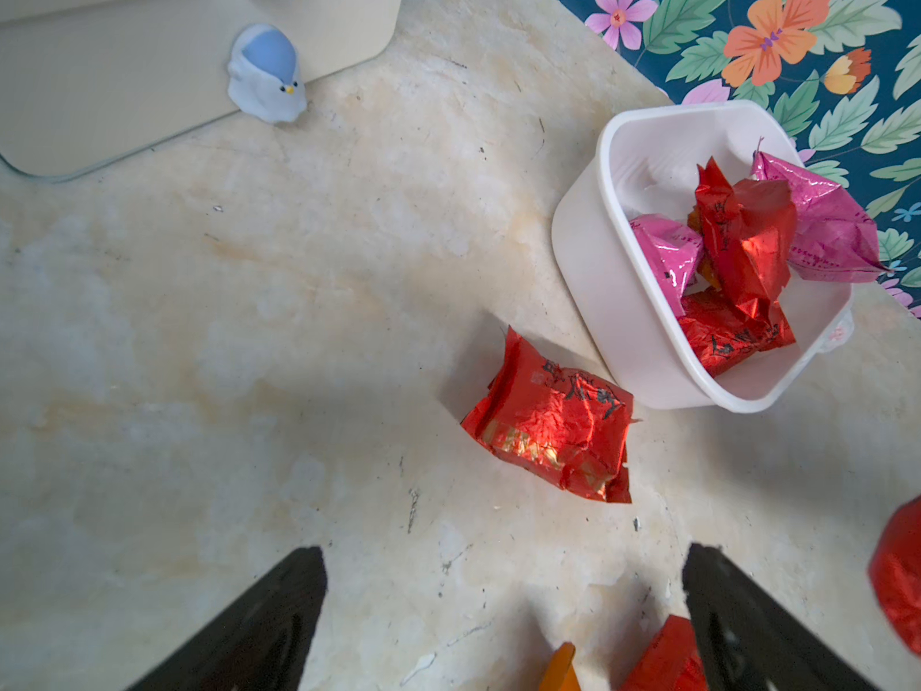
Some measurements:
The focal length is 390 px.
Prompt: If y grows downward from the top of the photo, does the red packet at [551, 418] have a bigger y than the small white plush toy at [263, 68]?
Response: yes

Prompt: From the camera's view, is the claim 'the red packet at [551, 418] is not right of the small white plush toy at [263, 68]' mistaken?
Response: yes

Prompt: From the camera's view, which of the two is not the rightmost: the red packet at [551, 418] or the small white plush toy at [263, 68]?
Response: the small white plush toy

